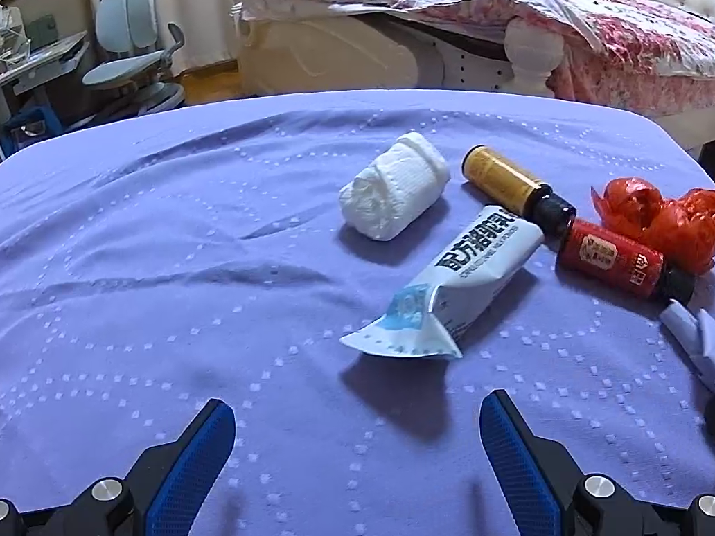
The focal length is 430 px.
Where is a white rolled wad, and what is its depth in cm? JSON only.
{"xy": [394, 196], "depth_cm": 18.8}
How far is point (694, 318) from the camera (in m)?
0.142
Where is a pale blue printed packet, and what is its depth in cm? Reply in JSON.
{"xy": [447, 286], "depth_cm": 14.6}
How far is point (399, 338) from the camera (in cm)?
14.8
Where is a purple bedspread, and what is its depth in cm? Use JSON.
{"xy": [86, 314], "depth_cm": 18.4}
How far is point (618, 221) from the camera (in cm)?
17.8
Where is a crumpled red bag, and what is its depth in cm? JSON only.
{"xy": [661, 217], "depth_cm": 16.1}
